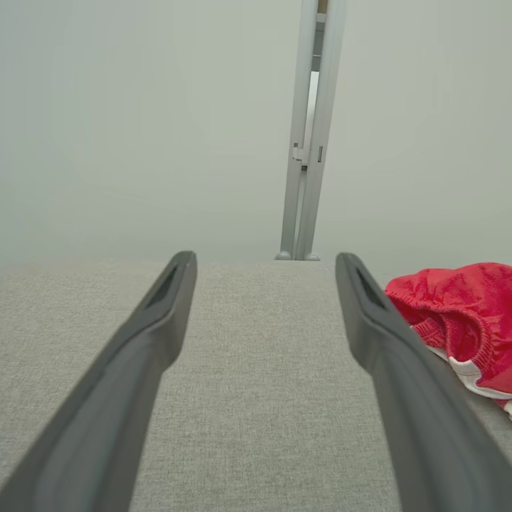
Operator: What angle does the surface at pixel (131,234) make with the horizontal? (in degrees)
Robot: About 89°
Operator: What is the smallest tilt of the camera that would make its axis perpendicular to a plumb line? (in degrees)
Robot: About 27°
